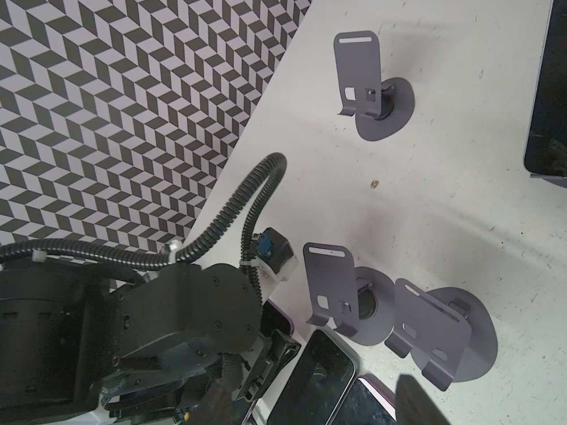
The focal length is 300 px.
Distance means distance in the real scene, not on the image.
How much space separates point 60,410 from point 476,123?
0.414 m

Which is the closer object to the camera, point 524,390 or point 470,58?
point 524,390

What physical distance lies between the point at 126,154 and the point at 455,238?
52.7 centimetres

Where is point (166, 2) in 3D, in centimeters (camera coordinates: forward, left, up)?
(49.7, 18.6, 31.4)

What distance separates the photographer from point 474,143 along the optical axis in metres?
0.319

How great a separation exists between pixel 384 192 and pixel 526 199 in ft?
0.455

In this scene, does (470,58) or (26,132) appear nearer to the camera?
(470,58)

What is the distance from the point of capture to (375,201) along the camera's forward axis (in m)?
0.368

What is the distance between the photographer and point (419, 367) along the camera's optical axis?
26.2cm

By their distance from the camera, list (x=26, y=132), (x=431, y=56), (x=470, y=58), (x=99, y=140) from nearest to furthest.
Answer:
1. (x=470, y=58)
2. (x=431, y=56)
3. (x=26, y=132)
4. (x=99, y=140)

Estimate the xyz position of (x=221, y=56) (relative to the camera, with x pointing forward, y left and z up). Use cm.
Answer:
(58.1, 11.6, 27.5)

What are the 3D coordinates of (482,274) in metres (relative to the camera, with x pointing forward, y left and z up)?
(0.278, -0.190, -0.056)

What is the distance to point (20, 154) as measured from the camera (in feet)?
1.478

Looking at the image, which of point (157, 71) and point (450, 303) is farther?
point (157, 71)

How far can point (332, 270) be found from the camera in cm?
27.9

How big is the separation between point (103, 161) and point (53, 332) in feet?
1.391

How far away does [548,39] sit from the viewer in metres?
0.197

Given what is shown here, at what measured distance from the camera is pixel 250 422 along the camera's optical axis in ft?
1.257

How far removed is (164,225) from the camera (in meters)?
0.641

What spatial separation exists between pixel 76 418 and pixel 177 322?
0.084m

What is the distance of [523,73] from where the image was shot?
0.311 metres

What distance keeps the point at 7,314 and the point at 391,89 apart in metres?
0.418

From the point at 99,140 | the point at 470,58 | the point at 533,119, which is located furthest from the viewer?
the point at 99,140
